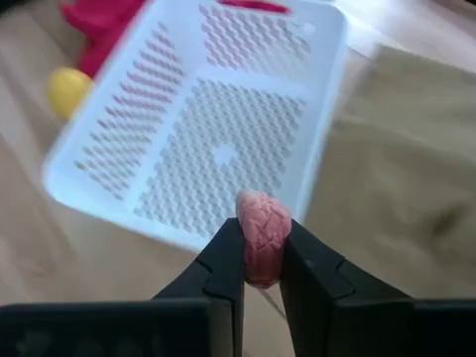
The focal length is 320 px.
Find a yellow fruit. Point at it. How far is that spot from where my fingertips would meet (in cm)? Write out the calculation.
Where the fingertips would meet: at (268, 232), depth ≈ 10.9 cm
Yellow fruit: at (69, 85), depth ≈ 28.1 cm
Forward = object depth - fingertip depth = 28.1 - 10.9 = 17.2 cm
Right of the fingertips ≈ -15.7 cm
Down from the fingertips ≈ -9.9 cm
Straight-line distance = √(forward² + right² + down²) = √(17.2² + (-15.7)² + (-9.9)²) = 25.3 cm
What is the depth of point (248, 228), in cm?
9.3
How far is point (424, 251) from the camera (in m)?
0.225
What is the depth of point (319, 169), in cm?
24.8
